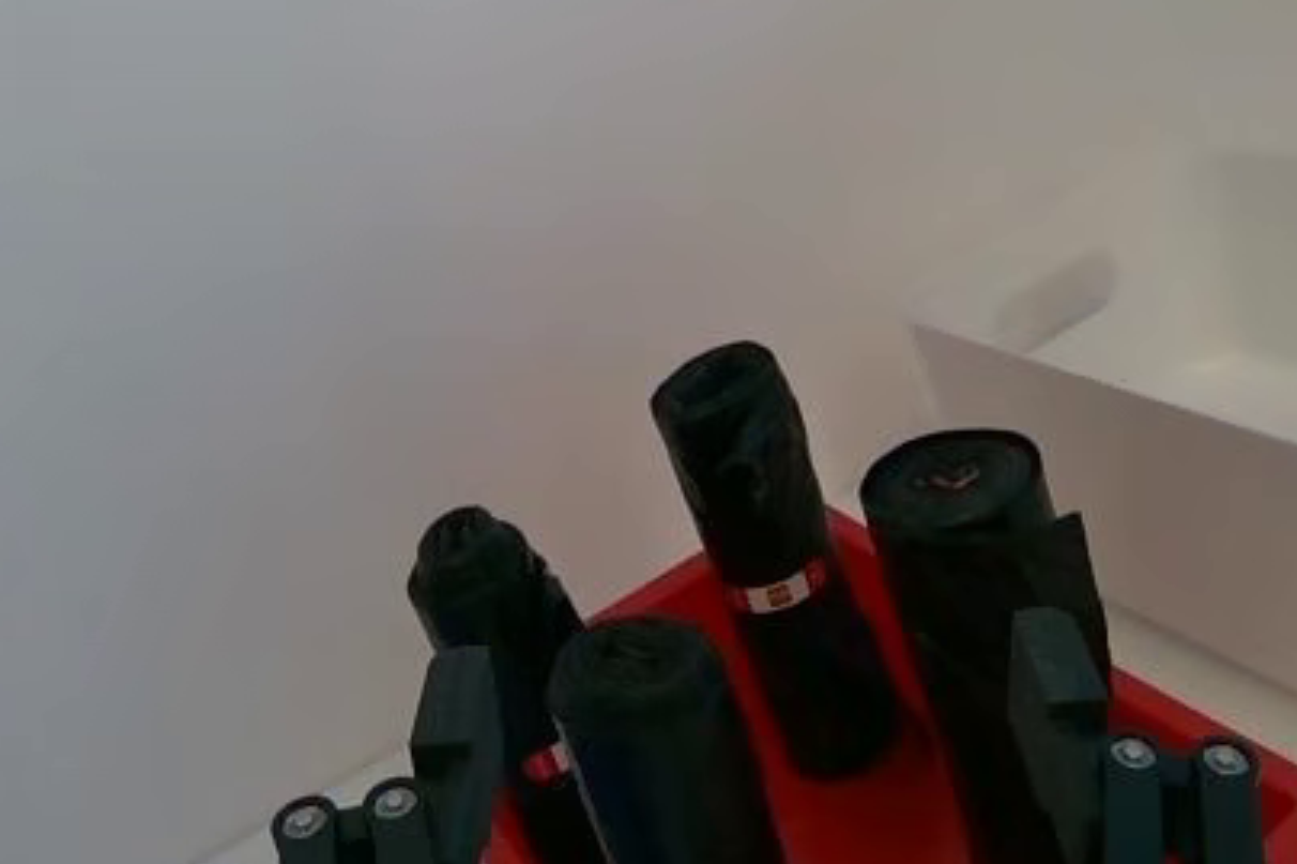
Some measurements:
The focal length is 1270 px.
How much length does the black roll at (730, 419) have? Best guess, 159mm.
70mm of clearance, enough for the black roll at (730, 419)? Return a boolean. True
